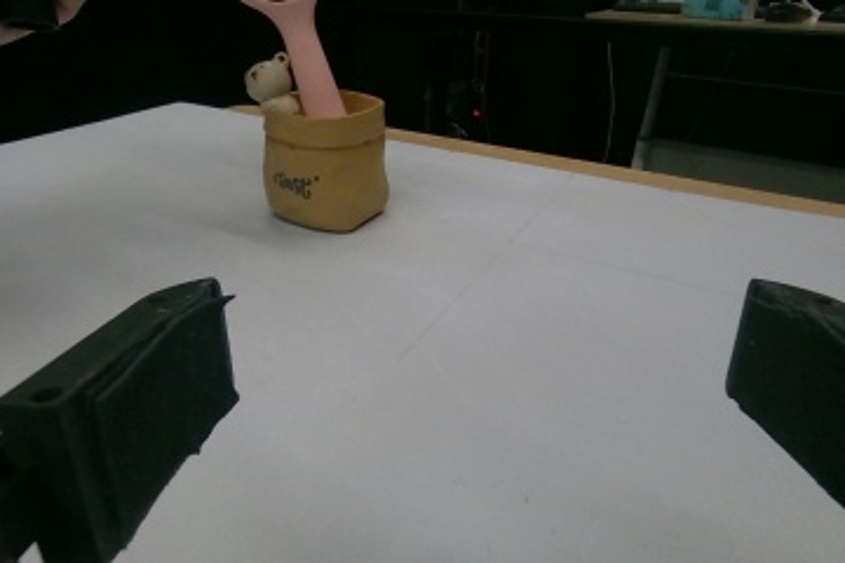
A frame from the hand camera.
1. Measure the width of the small tan pouch-like cup at x=325, y=153 from the image.
7.9 cm.
2. Find the distance between the small pale toy at x=268, y=76 and the camera.
30.3 cm.
3. In this picture, how far from the camera is the small tan pouch-like cup at x=325, y=153?
30.8 cm.
